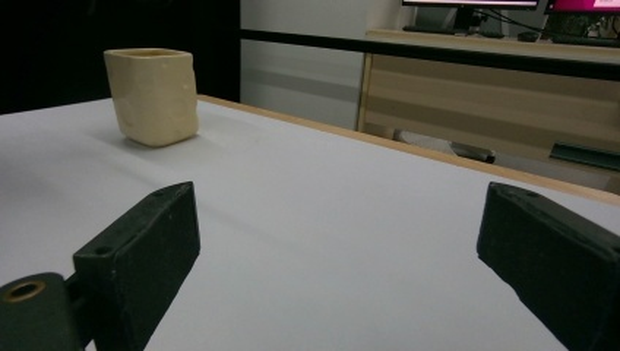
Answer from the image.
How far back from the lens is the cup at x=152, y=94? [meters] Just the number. 0.368
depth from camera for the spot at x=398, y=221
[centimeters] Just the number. 28.5
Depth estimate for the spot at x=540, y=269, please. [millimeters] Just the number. 76
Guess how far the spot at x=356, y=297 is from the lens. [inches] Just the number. 8.0
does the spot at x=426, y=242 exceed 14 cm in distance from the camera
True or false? true
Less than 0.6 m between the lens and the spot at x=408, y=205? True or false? true
